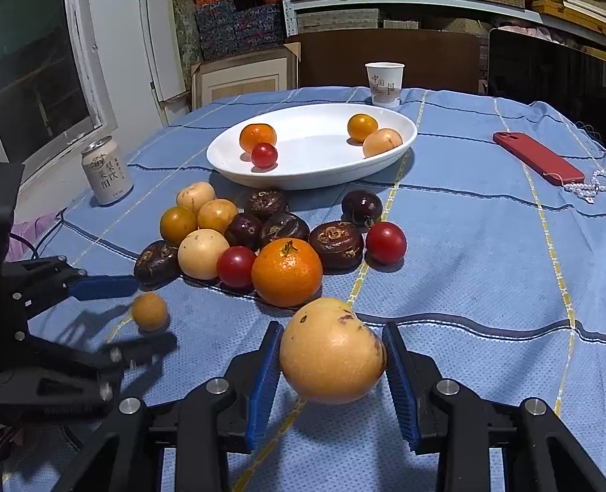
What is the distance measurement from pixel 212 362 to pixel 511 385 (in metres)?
0.177

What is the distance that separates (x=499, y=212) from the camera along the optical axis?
23.9 centimetres

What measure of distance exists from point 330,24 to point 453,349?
59.31 inches

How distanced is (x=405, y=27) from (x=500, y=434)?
1.496 m

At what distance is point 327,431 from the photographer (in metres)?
0.131

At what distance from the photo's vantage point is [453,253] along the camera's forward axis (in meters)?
0.211

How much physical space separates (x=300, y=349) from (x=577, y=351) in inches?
6.81

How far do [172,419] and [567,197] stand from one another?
1.270 feet

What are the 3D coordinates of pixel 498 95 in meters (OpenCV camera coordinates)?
(0.796, -0.646, 0.957)

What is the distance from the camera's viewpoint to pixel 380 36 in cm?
107.5

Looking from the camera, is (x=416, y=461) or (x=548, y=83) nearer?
(x=416, y=461)

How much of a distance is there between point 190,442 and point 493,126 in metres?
0.554

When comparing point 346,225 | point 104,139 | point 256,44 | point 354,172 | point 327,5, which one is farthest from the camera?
point 256,44

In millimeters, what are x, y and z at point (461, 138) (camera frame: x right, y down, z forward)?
(227, -159, 377)

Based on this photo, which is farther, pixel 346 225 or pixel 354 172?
pixel 354 172

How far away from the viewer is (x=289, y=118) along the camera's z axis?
1.457ft

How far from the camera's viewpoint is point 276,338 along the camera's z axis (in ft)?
0.350

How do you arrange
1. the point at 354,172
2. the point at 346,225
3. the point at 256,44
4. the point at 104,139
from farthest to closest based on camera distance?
the point at 256,44, the point at 104,139, the point at 354,172, the point at 346,225

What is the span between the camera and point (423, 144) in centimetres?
36.7

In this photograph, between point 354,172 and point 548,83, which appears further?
point 548,83

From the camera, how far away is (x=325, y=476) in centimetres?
11.2

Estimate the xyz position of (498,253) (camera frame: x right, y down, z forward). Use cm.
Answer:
(15.3, 0.5, 20.2)

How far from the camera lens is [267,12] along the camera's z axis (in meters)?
1.228
